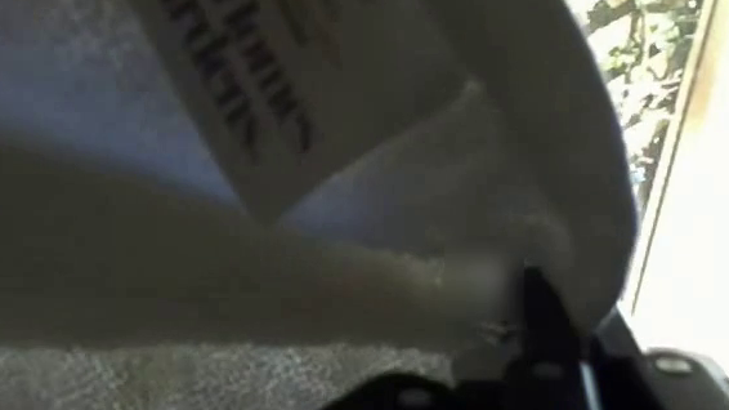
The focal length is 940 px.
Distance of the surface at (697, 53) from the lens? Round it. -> 150 centimeters
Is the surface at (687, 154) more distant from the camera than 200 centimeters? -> no
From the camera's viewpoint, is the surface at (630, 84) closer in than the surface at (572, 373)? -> no
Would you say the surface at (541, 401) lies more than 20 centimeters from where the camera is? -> no
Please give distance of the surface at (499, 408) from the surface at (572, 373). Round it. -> 1 centimeter
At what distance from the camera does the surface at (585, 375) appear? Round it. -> 13 centimeters
